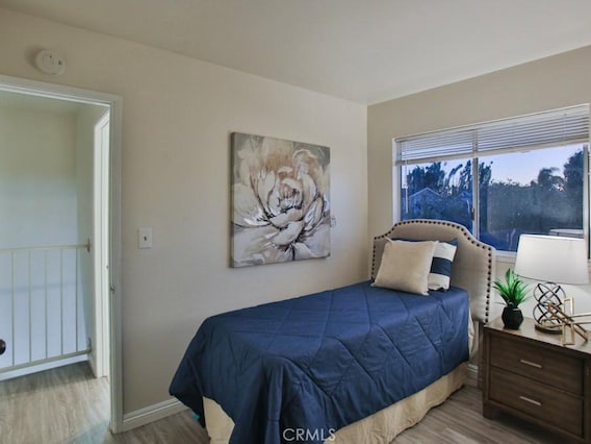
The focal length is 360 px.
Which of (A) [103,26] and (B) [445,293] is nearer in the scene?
(A) [103,26]

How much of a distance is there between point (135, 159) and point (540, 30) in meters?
2.60

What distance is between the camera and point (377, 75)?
2.92m

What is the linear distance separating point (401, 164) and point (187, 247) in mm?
2228

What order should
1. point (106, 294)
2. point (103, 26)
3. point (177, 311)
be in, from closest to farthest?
point (103, 26) → point (177, 311) → point (106, 294)

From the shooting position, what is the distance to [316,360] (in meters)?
1.74

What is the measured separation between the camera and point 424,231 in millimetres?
3198

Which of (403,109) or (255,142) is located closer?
(255,142)

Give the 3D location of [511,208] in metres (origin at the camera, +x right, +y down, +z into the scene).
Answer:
(1.72, -0.10, 2.91)

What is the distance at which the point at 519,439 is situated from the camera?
221 cm

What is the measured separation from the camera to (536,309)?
2.65 m

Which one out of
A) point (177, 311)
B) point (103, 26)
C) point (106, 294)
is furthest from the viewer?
point (106, 294)

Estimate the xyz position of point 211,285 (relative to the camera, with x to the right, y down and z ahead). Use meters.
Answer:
(-0.62, 0.46, 2.67)

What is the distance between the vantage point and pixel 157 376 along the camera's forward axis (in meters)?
2.44

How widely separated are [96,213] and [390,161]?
275cm

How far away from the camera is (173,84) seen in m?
2.47

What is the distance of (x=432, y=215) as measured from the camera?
3.43 m

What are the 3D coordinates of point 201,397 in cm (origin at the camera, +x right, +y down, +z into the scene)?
(-54, 101, 209)

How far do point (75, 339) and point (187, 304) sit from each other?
1693mm

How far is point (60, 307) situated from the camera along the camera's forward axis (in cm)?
341

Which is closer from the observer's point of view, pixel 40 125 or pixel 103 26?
pixel 103 26

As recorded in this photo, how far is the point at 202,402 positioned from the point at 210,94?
2.05 m

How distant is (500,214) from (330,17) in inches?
80.9
